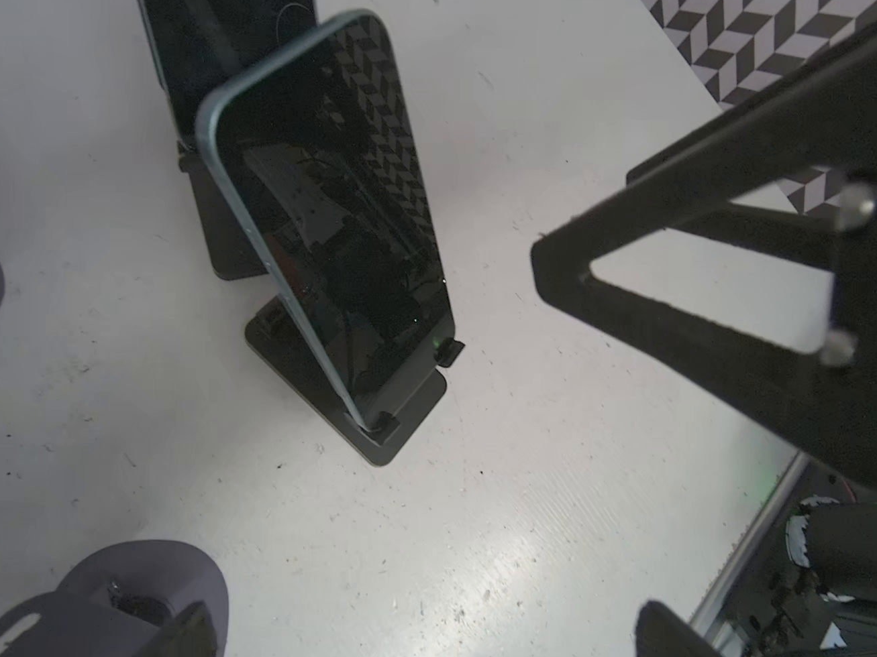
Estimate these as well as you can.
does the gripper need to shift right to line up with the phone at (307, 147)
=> No.
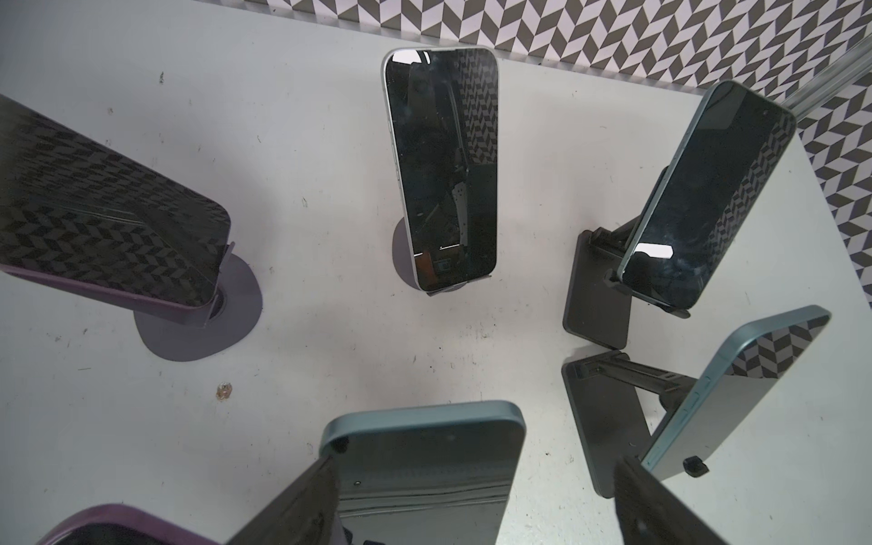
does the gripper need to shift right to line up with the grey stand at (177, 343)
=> No.
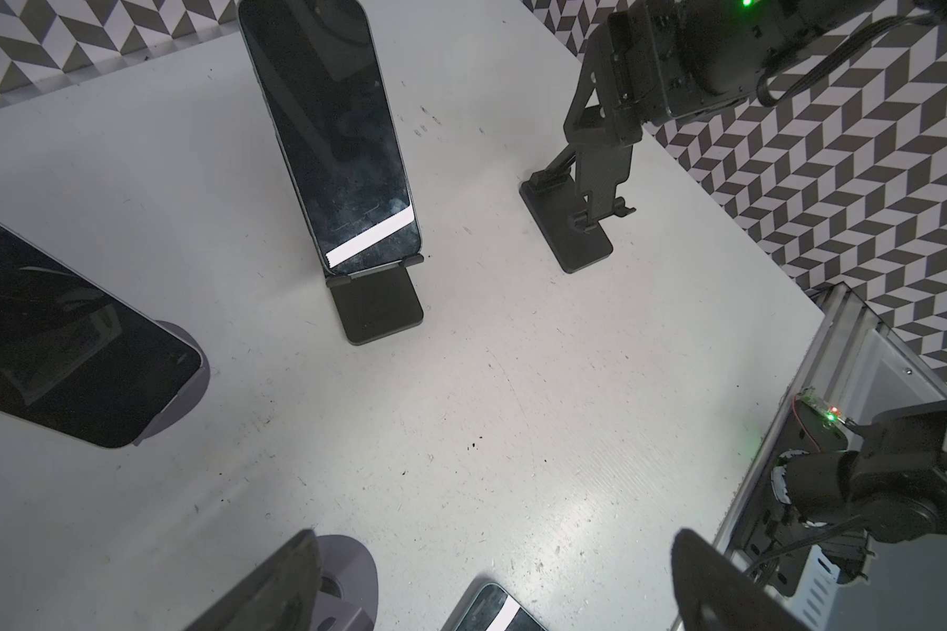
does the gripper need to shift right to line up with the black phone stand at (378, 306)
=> No.
